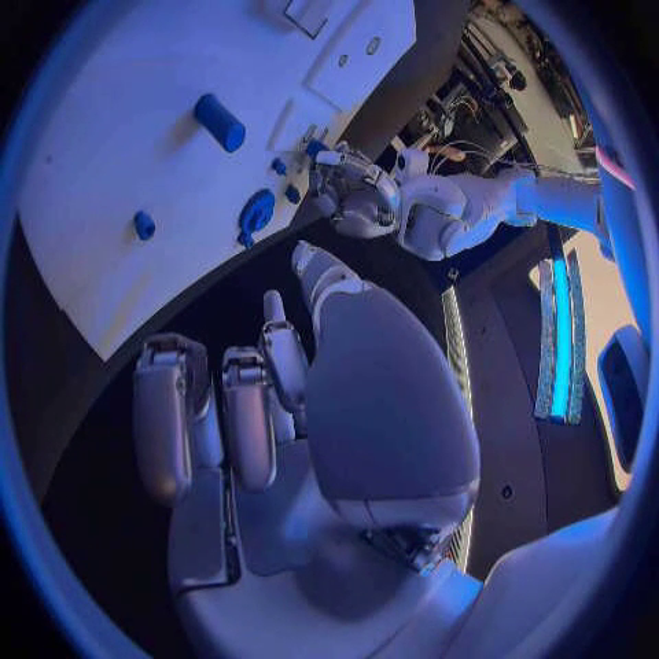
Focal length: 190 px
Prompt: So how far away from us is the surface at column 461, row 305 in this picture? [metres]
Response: Roughly 1.957 m.

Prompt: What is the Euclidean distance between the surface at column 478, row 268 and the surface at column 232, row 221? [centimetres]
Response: Roughly 288.3 cm.

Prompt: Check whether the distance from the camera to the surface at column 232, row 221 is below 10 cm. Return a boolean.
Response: False

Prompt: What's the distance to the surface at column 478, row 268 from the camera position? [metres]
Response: Roughly 1.965 m.

